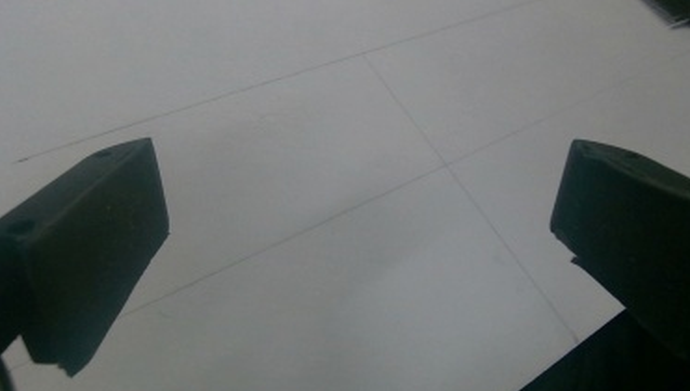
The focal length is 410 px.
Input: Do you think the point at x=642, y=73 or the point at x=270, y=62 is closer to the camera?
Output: the point at x=270, y=62
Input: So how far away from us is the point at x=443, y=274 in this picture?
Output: 19.8 cm
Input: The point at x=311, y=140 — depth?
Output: 22.2 cm
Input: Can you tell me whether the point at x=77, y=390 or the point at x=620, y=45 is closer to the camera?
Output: the point at x=77, y=390
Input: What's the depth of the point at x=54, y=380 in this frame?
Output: 15.0 cm
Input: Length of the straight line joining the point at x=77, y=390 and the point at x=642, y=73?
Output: 38.6 cm
